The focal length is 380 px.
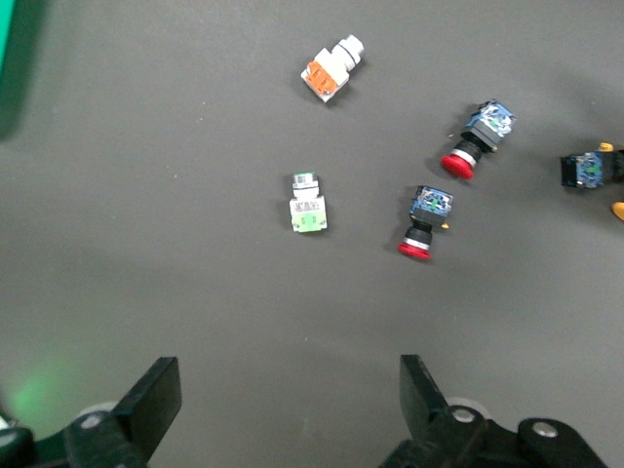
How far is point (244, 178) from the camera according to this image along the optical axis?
0.427 meters

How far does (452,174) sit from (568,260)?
0.176 m

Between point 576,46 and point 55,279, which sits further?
point 55,279

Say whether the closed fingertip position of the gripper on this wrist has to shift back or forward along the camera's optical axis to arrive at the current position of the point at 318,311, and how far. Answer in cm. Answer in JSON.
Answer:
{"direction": "forward", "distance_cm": 29.4}

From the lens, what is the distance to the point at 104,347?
471mm

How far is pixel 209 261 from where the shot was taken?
0.447 metres

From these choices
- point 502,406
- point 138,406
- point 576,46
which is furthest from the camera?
point 502,406

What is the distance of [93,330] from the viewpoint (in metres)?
0.467

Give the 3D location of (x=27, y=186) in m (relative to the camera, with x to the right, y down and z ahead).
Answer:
(-0.331, -0.059, 0.431)

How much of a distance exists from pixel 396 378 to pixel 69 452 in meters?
0.434

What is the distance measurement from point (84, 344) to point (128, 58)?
34.6cm

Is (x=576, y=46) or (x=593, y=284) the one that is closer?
(x=576, y=46)

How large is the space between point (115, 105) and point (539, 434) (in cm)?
46.3

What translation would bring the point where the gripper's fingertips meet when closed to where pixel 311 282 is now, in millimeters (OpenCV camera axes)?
(6, -10, 287)

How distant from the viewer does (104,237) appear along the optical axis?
443 millimetres

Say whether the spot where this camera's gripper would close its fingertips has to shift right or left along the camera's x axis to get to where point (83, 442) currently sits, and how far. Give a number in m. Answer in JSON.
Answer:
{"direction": "left", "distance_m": 0.049}

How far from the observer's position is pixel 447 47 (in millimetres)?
396

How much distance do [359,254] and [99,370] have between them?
36.0cm

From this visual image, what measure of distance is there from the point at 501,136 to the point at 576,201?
0.435 ft

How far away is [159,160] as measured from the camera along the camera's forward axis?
42.4cm

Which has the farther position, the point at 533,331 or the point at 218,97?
the point at 533,331

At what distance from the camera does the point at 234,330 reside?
46.5 cm

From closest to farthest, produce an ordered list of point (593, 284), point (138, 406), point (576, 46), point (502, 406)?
point (138, 406) → point (576, 46) → point (593, 284) → point (502, 406)

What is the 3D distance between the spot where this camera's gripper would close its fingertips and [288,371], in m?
0.330

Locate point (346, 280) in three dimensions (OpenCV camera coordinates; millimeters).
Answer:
(38, 50, 450)

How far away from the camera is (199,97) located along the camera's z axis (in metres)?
0.409

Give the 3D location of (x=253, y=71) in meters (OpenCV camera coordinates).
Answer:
(-0.066, -0.179, 0.403)
